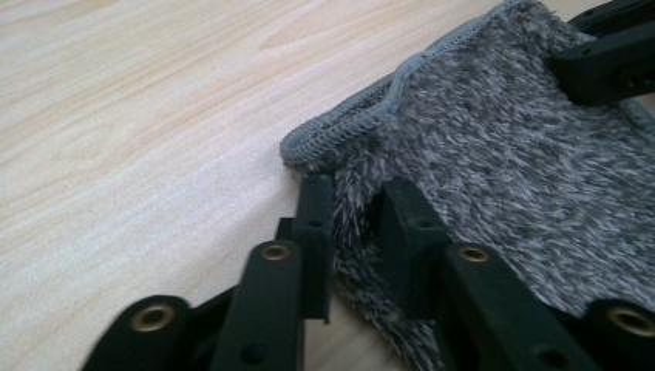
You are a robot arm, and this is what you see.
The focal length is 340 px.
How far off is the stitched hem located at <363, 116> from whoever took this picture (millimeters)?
89 millimeters.

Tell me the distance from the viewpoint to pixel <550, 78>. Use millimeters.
121 millimeters.

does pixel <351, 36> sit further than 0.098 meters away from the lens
Yes.

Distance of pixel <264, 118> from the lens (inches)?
5.0 inches.

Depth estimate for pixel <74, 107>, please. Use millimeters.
124 millimeters.

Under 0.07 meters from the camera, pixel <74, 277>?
No.

